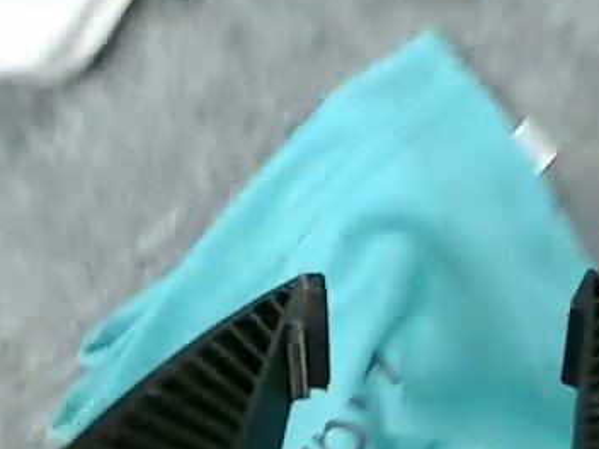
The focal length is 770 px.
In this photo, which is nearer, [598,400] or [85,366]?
[598,400]

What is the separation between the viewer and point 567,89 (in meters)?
0.198

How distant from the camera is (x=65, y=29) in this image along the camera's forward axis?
170 millimetres

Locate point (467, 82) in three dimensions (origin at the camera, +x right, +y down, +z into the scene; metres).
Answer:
(0.043, -0.036, 0.194)

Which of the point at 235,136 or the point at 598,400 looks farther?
the point at 235,136

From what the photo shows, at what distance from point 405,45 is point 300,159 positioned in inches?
1.56

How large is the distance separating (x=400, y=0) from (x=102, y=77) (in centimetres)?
7.6

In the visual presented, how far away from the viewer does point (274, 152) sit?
0.200 metres

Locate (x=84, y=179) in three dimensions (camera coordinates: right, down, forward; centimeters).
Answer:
(-5.4, -1.2, 20.0)

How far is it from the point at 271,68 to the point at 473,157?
0.057m

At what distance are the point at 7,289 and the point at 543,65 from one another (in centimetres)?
15.0

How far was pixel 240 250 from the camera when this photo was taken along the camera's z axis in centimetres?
20.0

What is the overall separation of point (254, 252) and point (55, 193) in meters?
0.052

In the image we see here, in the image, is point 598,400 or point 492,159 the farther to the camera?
point 492,159

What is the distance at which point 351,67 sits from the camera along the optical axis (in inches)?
7.65

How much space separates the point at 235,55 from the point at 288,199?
0.127 feet

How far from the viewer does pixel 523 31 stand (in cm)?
19.4

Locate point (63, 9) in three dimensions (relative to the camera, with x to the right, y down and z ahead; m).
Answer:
(-0.051, -0.047, 0.169)

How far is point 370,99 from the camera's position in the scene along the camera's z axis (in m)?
0.195

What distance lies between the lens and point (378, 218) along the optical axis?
0.196 meters

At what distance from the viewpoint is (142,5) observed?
18.9cm
